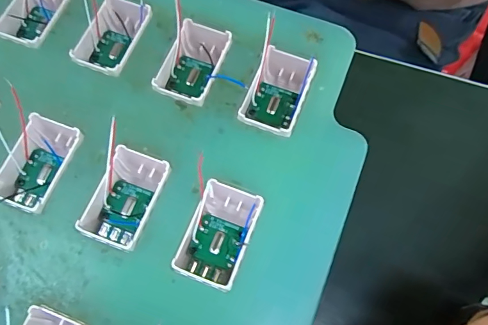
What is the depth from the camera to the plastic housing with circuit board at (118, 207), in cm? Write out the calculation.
Edge pixels: (144, 154), (102, 242)
True span across the view ≈ 3.2 cm
Apparent span = √((144 − 102)² + (242 − 154)²) = 98 px
Focal length ≈ 400 px
Depth = focal length × true span ÷ apparent span = 400 × 3.2 ÷ 98 = 13.1 cm
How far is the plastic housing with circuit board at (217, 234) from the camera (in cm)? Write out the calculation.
Edge pixels: (235, 187), (199, 281)
True span across the view ≈ 3.2 cm
Apparent span = √((235 − 199)² + (281 − 187)²) = 101 px
Depth = focal length × true span ÷ apparent span = 400 × 3.2 ÷ 101 = 12.7 cm
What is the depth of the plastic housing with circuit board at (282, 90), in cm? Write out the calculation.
Edge pixels: (293, 54), (262, 129)
True span across the view ≈ 2.9 cm
Apparent span = √((293 − 262)² + (129 − 54)²) = 81 px
Depth = focal length × true span ÷ apparent span = 400 × 2.9 ÷ 81 = 14.3 cm
